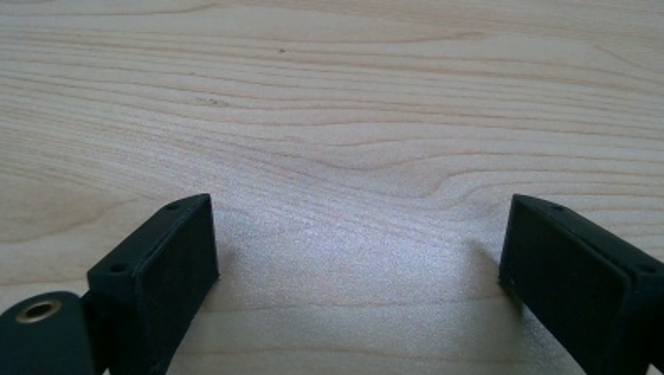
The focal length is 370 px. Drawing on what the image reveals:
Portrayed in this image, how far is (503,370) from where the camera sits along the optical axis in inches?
3.66

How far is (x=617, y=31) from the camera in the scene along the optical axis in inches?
6.13

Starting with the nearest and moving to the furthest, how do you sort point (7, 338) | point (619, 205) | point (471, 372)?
point (7, 338) → point (471, 372) → point (619, 205)

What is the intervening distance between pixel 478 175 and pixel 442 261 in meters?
0.03

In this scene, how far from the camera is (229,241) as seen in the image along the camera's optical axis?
0.11 m

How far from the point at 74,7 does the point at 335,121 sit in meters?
0.13

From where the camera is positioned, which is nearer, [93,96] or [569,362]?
[569,362]

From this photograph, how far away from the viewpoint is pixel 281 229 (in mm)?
110

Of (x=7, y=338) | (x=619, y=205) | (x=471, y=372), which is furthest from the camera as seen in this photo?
(x=619, y=205)

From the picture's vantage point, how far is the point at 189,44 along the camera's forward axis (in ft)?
0.49

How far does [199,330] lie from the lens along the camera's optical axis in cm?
9.6

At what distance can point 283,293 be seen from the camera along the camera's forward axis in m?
0.10

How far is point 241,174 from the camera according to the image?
0.12 meters

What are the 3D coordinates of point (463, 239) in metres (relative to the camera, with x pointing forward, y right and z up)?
(0.110, 0.039, -0.016)

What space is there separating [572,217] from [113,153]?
13.3cm

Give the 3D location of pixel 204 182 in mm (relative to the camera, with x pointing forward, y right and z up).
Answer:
(117, -41, 2)

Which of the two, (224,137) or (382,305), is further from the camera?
(224,137)

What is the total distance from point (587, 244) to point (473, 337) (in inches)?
1.69

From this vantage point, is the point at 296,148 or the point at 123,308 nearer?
the point at 123,308

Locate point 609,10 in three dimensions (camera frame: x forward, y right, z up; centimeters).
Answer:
(16.2, 12.2, 7.8)

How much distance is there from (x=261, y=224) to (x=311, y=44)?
0.08m

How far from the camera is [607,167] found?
123mm

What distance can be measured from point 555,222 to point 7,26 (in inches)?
8.32
